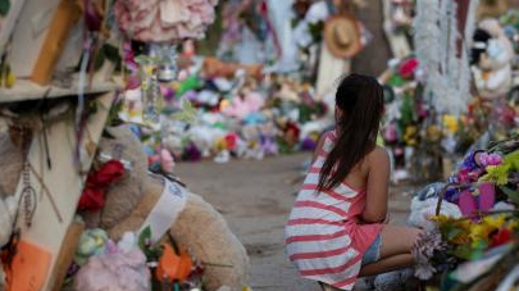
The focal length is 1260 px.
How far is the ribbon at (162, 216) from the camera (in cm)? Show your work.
Edges: (178, 181), (148, 246)
Physical size ≈ 27.1 cm
Size in pixels = √((178 - 148)² + (246 - 181)²) = 72 px
Distance = focal length · physical size / size in pixels = 1260 · 27.1 / 72 = 474.2 cm
